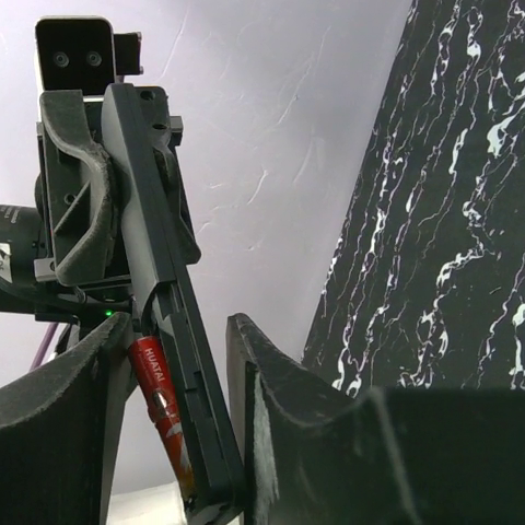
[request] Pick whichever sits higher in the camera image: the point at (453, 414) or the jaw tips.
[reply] The jaw tips.
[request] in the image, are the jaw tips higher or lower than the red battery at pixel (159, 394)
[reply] Higher.
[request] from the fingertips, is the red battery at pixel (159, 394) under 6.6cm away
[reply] Yes.
